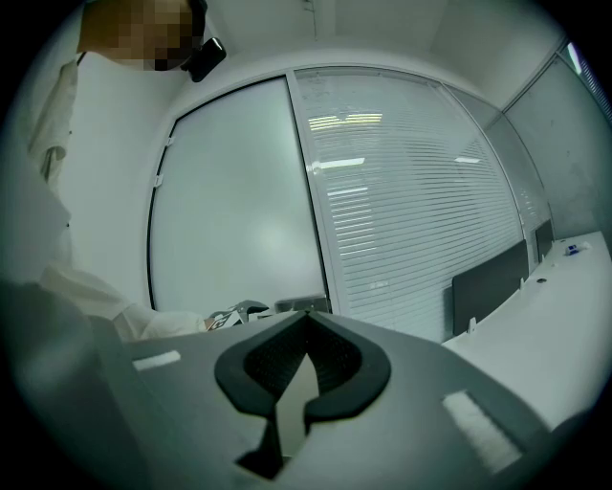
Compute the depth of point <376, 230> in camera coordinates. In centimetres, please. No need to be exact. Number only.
45
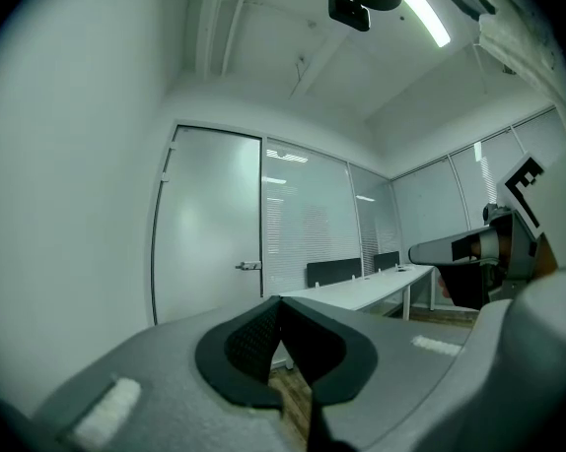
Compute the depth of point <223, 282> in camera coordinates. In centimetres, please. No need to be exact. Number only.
105
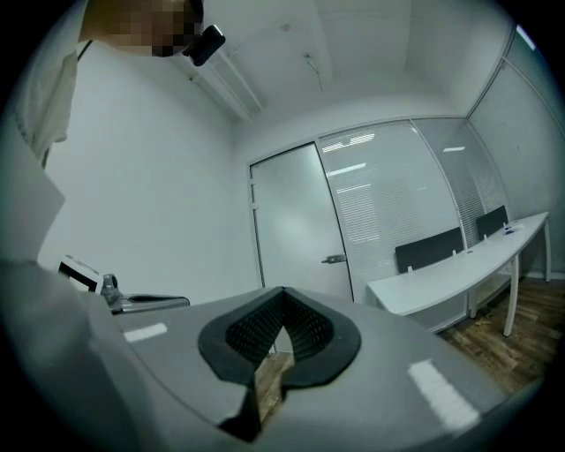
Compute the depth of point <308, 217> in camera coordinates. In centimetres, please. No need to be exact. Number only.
126
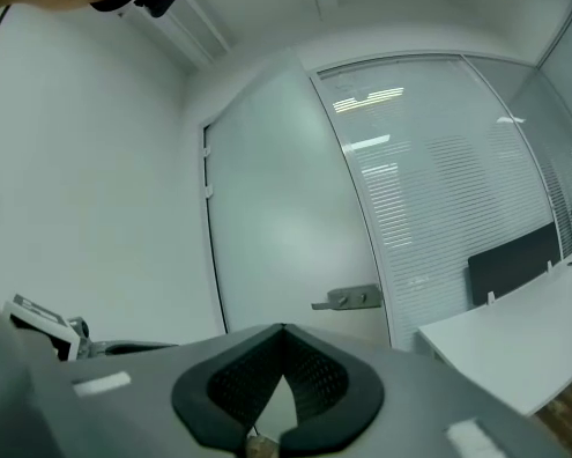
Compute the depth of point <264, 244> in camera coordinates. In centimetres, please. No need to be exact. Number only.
89
